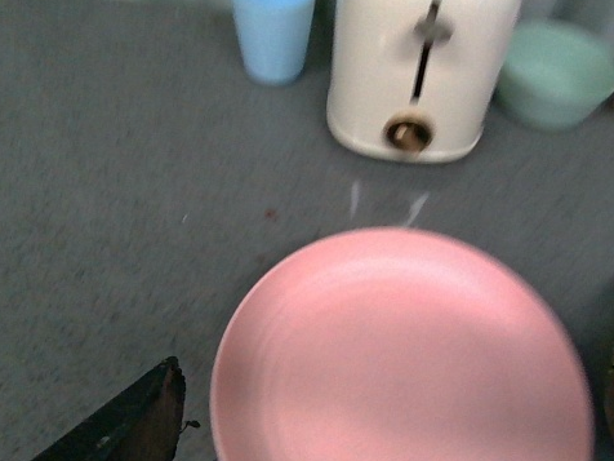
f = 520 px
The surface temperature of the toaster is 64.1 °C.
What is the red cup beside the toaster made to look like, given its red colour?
The cup is light blue, not red.
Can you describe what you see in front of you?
A plate lies on a dark grey surface, with a cream toaster, a cup and a bowl behind it and part of a dark gripper at the lower left.
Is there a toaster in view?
Yes, there is.
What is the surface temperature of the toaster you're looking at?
The toaster's surface temperature is 64.1 °C.
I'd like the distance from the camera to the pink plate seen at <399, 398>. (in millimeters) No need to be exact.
Approx. 317 millimetres
